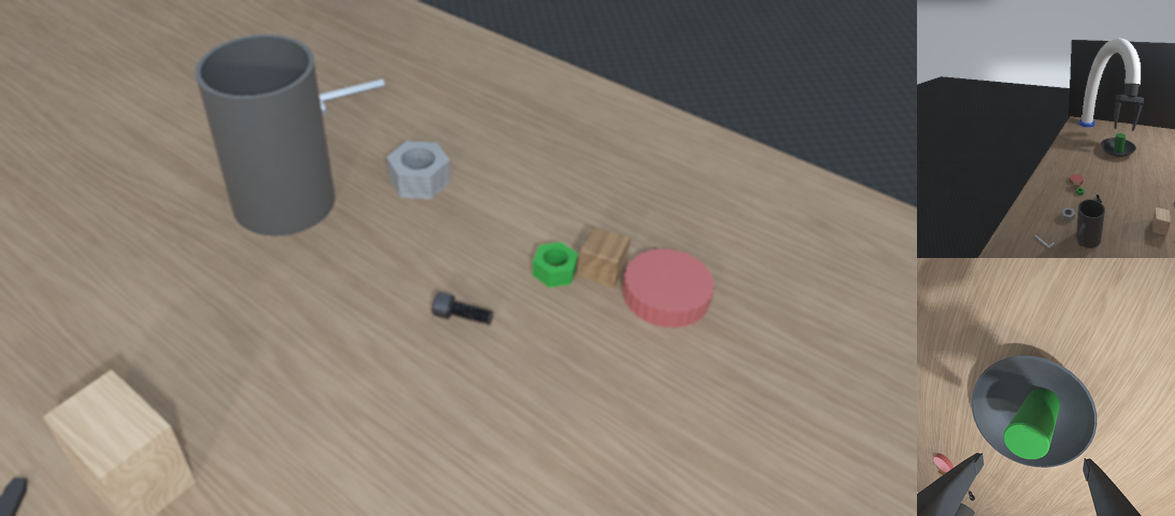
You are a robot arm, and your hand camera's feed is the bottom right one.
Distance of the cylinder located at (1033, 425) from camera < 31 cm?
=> yes
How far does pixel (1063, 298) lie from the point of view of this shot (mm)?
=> 172
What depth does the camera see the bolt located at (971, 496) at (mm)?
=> 366
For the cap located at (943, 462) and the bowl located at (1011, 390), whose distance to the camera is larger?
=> cap
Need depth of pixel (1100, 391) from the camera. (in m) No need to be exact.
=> 0.20
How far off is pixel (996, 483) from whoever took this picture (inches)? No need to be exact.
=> 13
